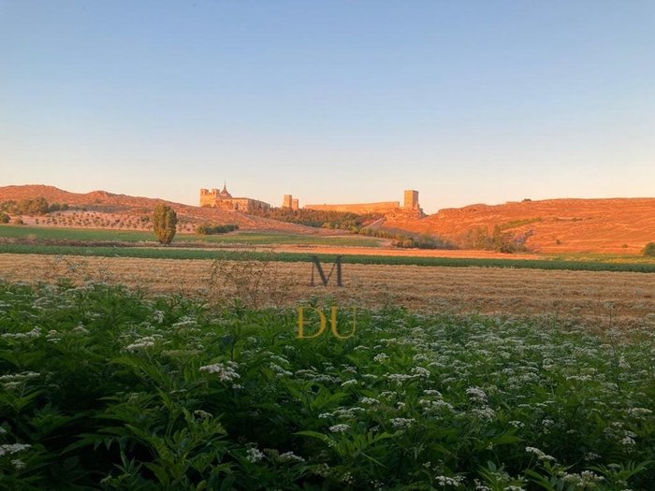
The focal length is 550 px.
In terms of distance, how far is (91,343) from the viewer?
436 cm

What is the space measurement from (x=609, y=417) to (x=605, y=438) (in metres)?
0.30

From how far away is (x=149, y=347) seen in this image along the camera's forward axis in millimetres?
3693

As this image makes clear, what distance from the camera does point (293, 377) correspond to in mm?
4879

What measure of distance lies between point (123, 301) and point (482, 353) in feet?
13.6

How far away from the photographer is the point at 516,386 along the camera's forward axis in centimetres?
492

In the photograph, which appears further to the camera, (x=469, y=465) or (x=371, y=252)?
(x=371, y=252)

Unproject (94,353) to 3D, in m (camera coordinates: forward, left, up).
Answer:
(3.81, 1.63, -0.76)

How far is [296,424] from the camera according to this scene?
371 cm

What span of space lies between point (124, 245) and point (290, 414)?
205 feet

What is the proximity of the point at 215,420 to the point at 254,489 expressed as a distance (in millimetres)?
485

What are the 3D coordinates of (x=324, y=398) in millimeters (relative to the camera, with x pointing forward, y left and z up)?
(3773, 23, -1062)

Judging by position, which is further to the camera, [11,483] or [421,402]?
[421,402]

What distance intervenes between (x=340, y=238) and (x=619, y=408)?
75025mm

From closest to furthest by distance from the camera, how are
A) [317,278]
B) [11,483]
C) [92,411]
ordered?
1. [11,483]
2. [92,411]
3. [317,278]

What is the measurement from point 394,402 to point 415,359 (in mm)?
1432

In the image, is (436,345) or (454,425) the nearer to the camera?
(454,425)

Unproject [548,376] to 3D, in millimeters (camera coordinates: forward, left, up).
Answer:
(5324, -2160, -1279)

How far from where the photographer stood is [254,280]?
68.7 feet

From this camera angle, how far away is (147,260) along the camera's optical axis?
120 feet

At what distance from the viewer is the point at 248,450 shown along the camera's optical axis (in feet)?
10.5

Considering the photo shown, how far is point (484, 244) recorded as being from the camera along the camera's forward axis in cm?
7362

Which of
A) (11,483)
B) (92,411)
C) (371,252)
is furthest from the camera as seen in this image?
(371,252)
